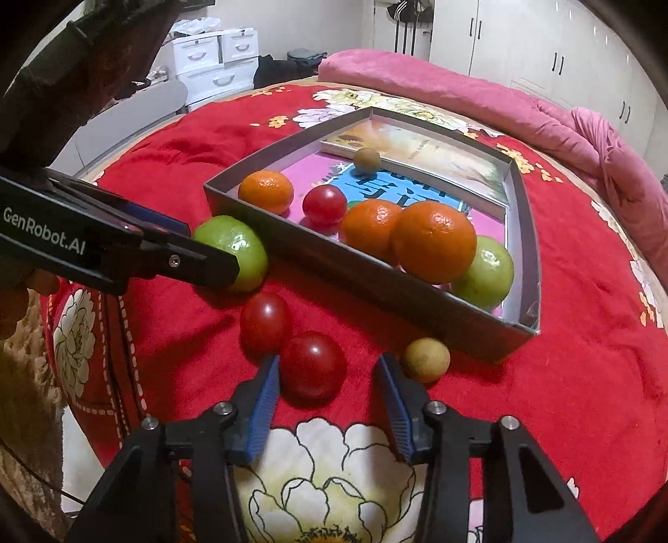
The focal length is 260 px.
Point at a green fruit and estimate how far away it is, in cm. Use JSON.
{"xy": [228, 234], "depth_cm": 13.4}
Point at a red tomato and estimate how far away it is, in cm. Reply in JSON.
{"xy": [312, 366], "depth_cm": 10.5}
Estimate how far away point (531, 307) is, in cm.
10.9
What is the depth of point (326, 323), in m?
0.135
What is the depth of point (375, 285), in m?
0.127
